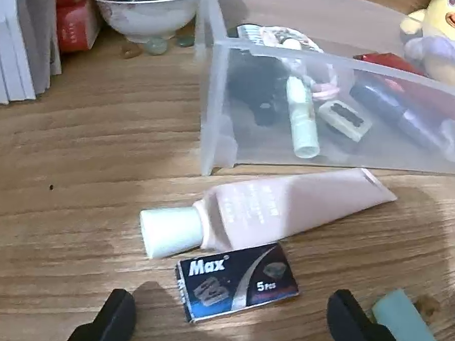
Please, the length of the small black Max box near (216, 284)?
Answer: ~4.9 centimetres
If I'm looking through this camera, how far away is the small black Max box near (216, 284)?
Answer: ~12.5 centimetres
